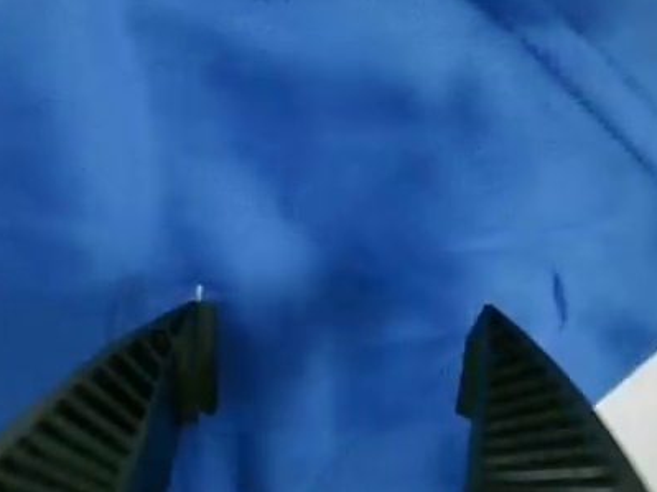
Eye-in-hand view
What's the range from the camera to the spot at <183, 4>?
124 mm.
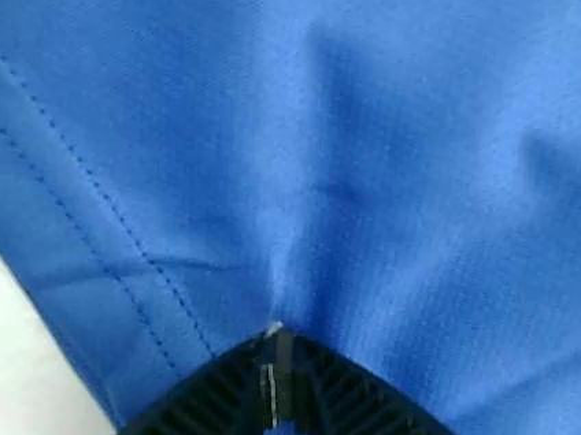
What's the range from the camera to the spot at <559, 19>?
113 mm.
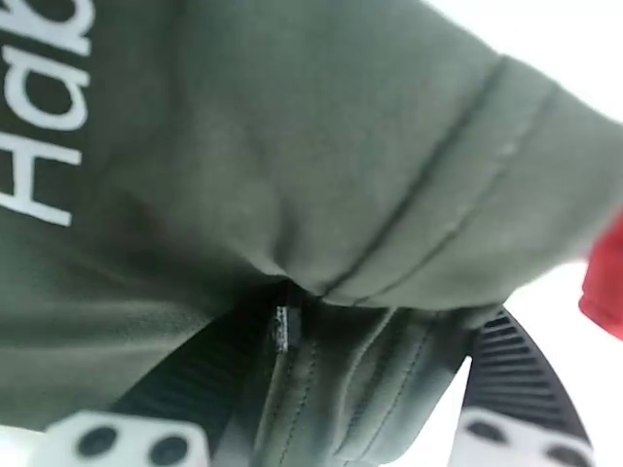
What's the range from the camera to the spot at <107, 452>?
70 mm.
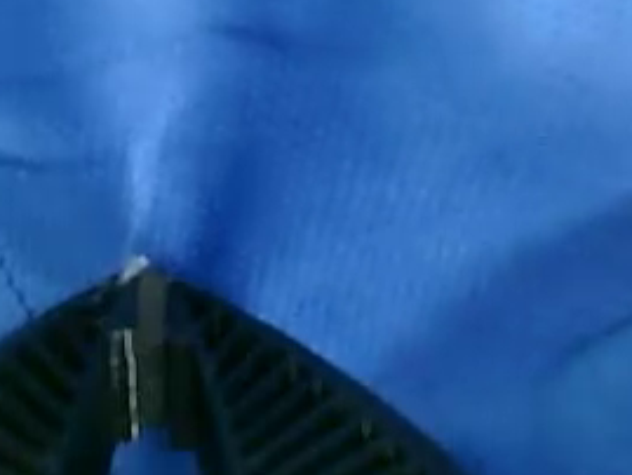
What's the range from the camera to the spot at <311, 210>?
127 mm.
